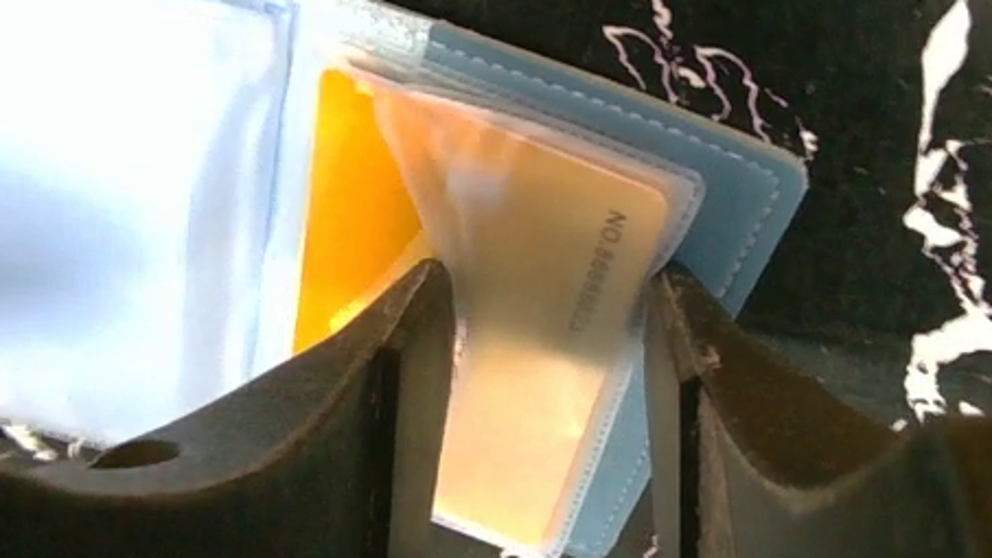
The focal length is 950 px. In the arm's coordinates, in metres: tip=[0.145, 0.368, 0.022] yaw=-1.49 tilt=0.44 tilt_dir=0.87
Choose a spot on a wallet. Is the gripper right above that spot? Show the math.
Wallet: pixel (132, 147)
Spot straight below the gripper: (545, 281)
Gap right in the image ≈ -0.064 m
Gap up in the image ≈ 0.019 m
Image right, in the arm's axes = (cos(yaw), sin(yaw)) = (cos(-1.49), sin(-1.49)) = (0.081, -0.997)
Image up, in the arm's axes = (-sin(yaw), cos(yaw)) = (0.997, 0.081)
Move = gap right × image right + gap up × image up = -0.064 × (0.081, -0.997) + 0.019 × (0.997, 0.081) = (0.014, 0.065) m
Target = tip + move = (0.145, 0.368) + (0.014, 0.065) = (0.159, 0.433) m
Distance to move = √(0.014² + 0.065²) = 0.066 m
Lined up (within 0.02 m)? 0.066 ≥ 0.02, so no
